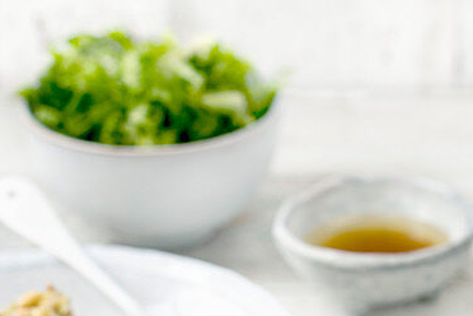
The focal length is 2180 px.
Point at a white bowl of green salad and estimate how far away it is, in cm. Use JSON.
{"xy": [150, 136], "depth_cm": 121.5}
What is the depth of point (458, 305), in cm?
119.0
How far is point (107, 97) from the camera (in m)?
1.239
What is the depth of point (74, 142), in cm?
119.3
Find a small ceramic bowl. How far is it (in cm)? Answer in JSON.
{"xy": [157, 181], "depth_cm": 119.3}
